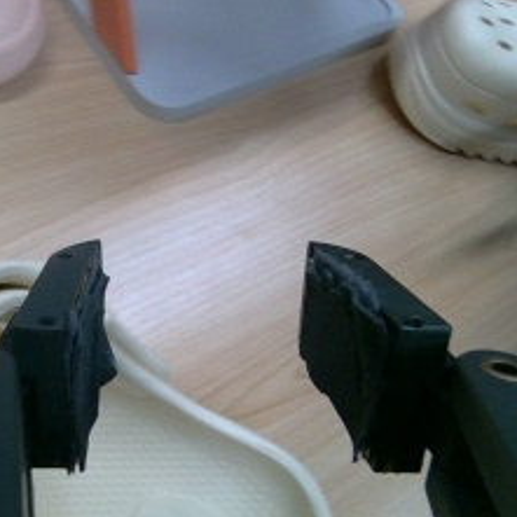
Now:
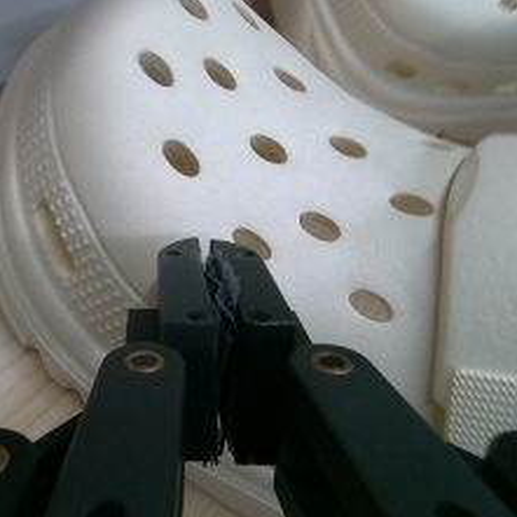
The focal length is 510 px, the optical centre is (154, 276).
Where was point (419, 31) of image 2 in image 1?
[484, 81]
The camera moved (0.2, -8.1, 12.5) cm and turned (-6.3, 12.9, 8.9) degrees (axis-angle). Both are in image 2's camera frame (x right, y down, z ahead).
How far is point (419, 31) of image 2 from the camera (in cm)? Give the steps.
Match in image 1: (484, 81)
Lens distortion: small
With the camera's turn undone = (484, 81) rotated by (6.3, -12.9, -8.9) degrees = (317, 0)
Disparity in x = 317 - 419 = -102 px
Pixels from centre = 317 - 154 = 163 px
Depth = (focal length * move right - pixels from centre * move ahead) / disparity = (510 * 0.2 - 163 * 12.5) / (-102) = (102 - 2037.5) / (-102) = -1935.5 / (-102) = 19.0 cm
